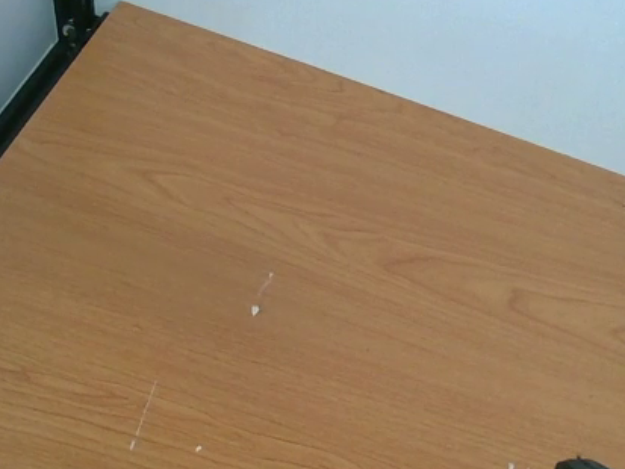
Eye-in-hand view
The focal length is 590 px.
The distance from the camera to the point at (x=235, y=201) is 0.473 m.
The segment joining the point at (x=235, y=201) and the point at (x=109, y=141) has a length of 0.115 m.
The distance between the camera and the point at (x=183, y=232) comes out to 0.443 m.
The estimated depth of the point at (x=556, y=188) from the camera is 0.580 m.
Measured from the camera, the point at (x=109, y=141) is 0.478 m away.
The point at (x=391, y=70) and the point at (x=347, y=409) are 0.343 m apart.
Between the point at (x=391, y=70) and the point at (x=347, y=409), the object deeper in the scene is the point at (x=391, y=70).
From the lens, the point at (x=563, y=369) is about 0.458 m away.
